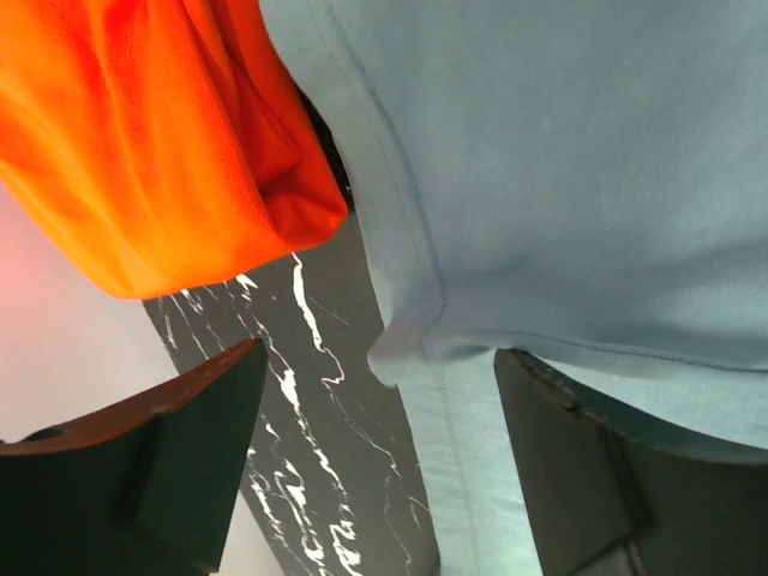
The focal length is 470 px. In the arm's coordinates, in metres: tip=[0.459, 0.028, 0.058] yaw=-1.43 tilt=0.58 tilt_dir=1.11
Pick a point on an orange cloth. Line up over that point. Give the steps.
Orange cloth: at (161, 150)
Spot straight below the gripper: (430, 295)
Error right in the picture: about -0.083 m
Error up in the picture: about 0.053 m
Picture right, in the arm's axes = (cos(yaw), sin(yaw)) = (cos(-1.43), sin(-1.43)) = (0.140, -0.990)
Picture up, in the arm's axes = (-sin(yaw), cos(yaw)) = (0.990, 0.140)
Move = error right * picture right + error up * picture up = -0.083 * (0.140, -0.990) + 0.053 * (0.990, 0.140) = (0.041, 0.090) m
Target = tip + move = (0.459, 0.028) + (0.041, 0.090) = (0.500, 0.118) m
Length of the move = sqrt(0.041^2 + 0.090^2) = 0.099 m
Lined up before moving (within 0.02 m)? 0.099 >= 0.02, so no
